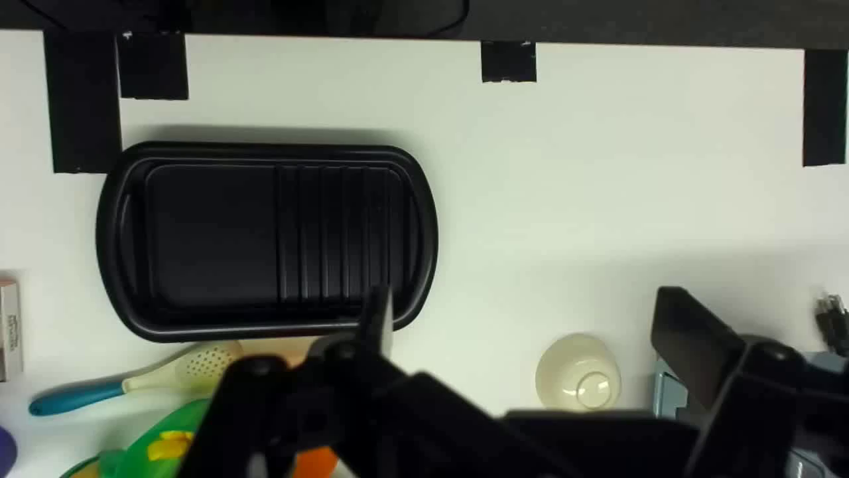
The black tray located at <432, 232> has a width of 15.5 centimeters.
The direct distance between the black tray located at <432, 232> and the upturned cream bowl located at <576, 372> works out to 18.6 centimeters.
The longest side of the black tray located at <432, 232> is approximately 25.8 centimeters.
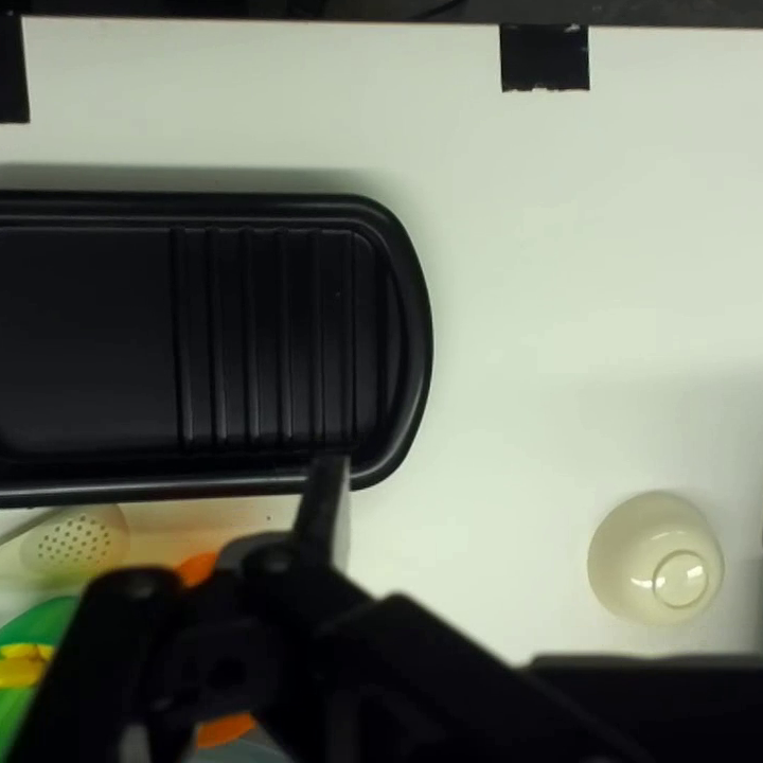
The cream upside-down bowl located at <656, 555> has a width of 7.8 centimeters.
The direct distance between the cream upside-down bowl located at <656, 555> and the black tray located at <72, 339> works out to 33.9 centimeters.
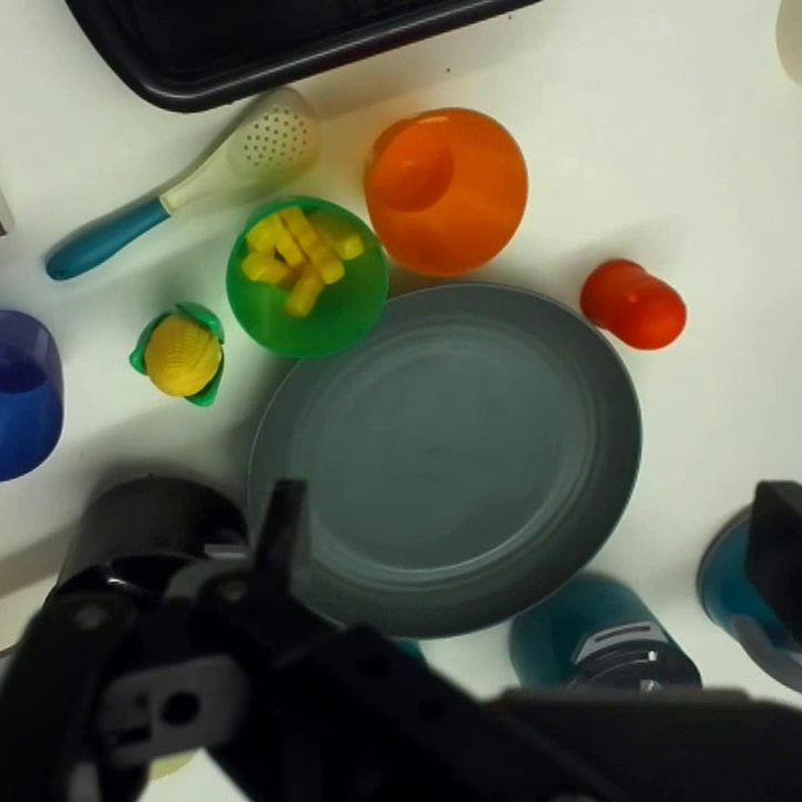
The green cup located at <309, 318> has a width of 7.9 centimeters.
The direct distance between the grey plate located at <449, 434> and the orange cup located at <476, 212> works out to 15.5 centimeters.
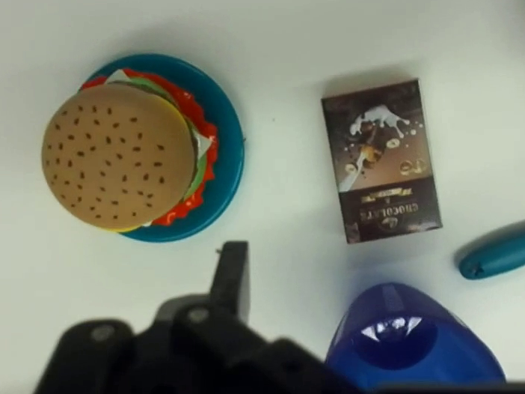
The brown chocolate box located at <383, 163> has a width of 4.7 centimeters.
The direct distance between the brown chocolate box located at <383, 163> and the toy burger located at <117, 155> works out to 12.5 centimeters.
